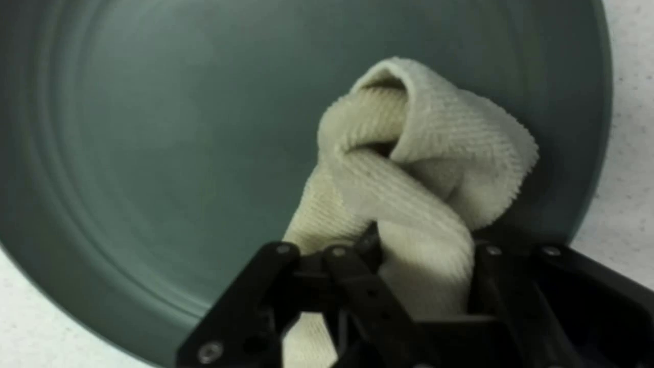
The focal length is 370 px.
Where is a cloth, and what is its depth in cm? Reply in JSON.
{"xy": [427, 155], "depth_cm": 12.6}
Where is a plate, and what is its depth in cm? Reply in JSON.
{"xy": [169, 93], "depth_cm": 16.5}
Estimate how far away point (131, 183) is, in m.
0.183
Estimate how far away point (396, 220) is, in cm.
12.7
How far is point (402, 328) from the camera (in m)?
0.083
